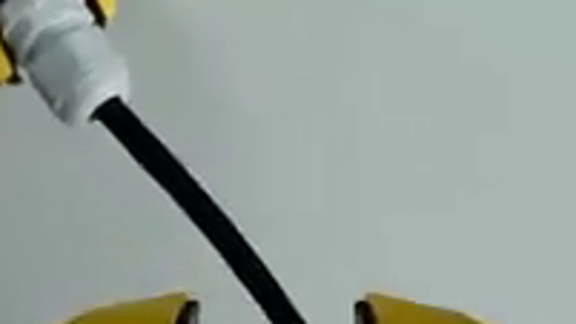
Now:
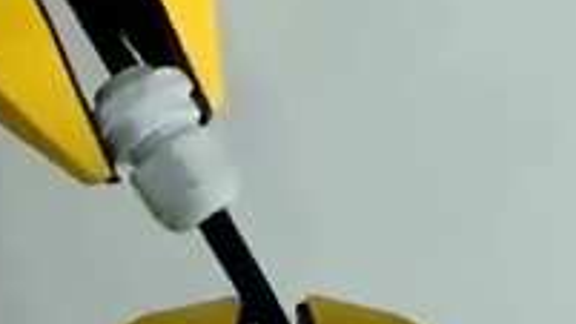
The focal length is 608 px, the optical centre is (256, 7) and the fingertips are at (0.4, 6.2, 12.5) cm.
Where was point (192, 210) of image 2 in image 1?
[84, 99]
